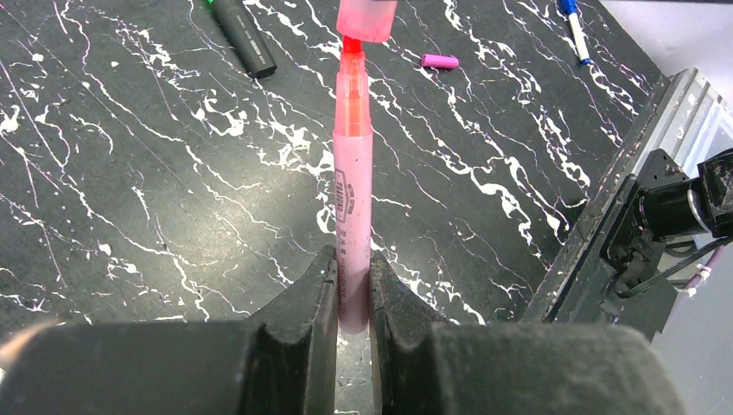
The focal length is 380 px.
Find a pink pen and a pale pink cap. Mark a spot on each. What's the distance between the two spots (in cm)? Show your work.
Pink pen: at (352, 129), depth ≈ 9.5 cm
Pale pink cap: at (365, 21), depth ≈ 7.9 cm
Gap in the image plane ≈ 2.0 cm
Depth gap = 9.5 - 7.9 = 1.6 cm
Straight-line distance = √(gap in the image plane² + depth gap²) = √(2.0² + 1.6²) = 2.6 cm
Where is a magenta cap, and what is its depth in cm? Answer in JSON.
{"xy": [436, 60], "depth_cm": 39.2}
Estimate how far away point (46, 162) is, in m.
0.26
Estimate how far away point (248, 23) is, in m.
0.33
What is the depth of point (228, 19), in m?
0.32
